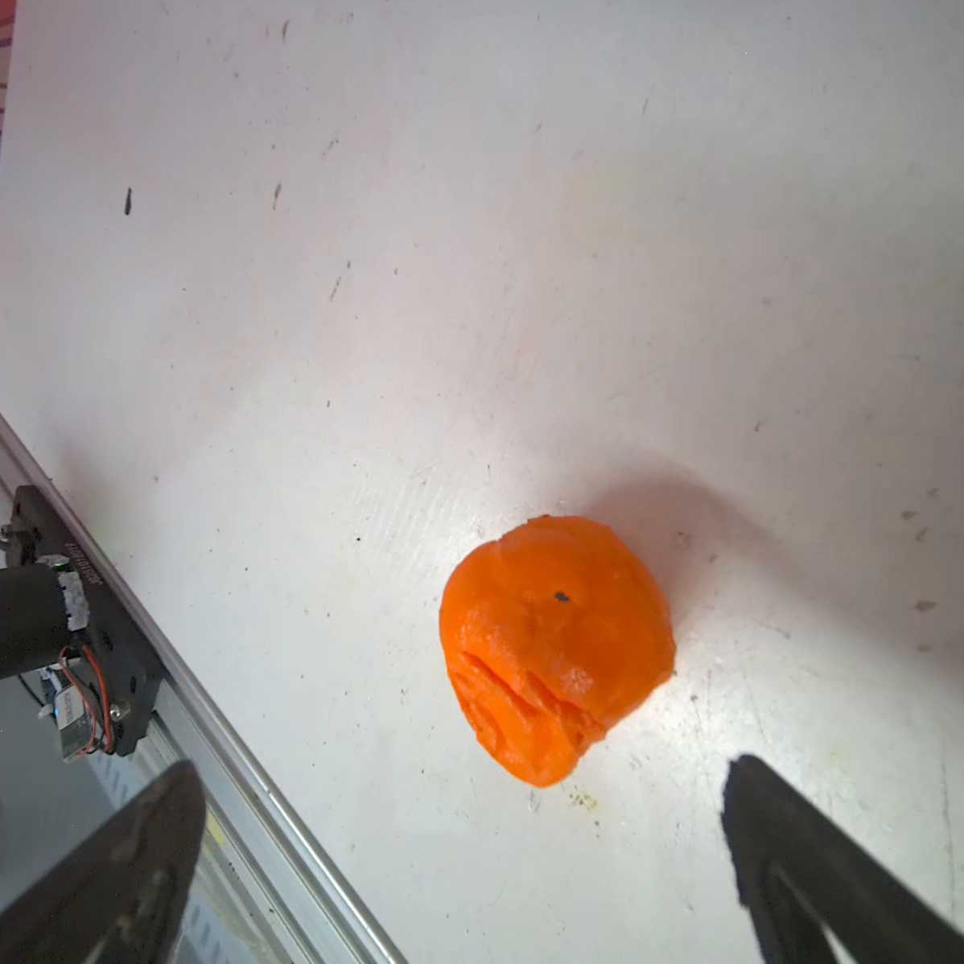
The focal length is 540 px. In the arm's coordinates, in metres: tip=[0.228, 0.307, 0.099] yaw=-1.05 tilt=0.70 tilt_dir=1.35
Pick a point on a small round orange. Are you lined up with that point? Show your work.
Small round orange: pixel (557, 624)
Where the gripper would land, going straight down: (556, 711)
Offset right in the picture ≈ 0.000 m
Offset up in the picture ≈ 0.018 m
Picture right, in the arm's axes = (cos(yaw), sin(yaw)) = (cos(-1.05), sin(-1.05)) = (0.498, -0.867)
Picture up, in the arm's axes = (-sin(yaw), cos(yaw)) = (0.867, 0.498)
Move = offset right × picture right + offset up × picture up = 0.000 × (0.498, -0.867) + 0.018 × (0.867, 0.498) = (0.016, 0.009) m
Target = tip + move = (0.228, 0.307) + (0.016, 0.009) = (0.244, 0.316) m
Length of the move = √(0.016² + 0.009²) = 0.018 m
Lined up (within 0.02 m)? 0.018 < 0.02, so yes
